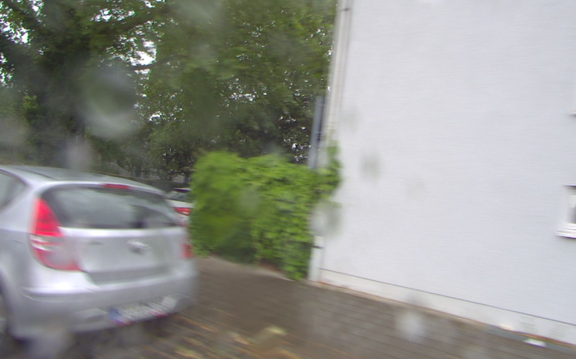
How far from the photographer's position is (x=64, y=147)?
14.8 meters

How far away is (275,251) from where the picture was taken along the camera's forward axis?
25.3 ft

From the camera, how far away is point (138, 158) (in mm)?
44440

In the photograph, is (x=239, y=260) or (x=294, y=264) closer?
(x=294, y=264)

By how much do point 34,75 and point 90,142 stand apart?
866 inches

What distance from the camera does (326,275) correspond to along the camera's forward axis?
23.4ft

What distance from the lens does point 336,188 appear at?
23.6 ft

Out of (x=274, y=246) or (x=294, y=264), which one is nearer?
(x=294, y=264)

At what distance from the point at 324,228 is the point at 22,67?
39.8 feet

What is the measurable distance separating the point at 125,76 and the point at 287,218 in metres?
5.03

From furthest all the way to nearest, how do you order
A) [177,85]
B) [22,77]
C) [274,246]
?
[22,77] > [177,85] > [274,246]

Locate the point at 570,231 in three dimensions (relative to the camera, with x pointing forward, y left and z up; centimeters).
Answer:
(535, -376, -66)

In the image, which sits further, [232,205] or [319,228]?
[232,205]

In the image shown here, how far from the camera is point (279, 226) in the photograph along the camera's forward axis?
24.6 feet

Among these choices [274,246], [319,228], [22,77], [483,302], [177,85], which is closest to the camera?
[483,302]

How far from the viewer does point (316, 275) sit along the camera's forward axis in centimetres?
710

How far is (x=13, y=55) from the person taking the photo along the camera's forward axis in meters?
13.8

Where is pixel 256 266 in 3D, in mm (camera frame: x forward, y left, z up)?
(7845, 609, -1618)

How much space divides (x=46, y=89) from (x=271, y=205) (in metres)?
10.5

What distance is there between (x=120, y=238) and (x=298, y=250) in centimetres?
419

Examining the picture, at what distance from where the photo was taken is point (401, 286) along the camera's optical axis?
6392mm

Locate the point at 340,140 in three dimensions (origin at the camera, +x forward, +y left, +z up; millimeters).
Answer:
(7261, -920, 657)

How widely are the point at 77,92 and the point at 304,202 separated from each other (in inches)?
408
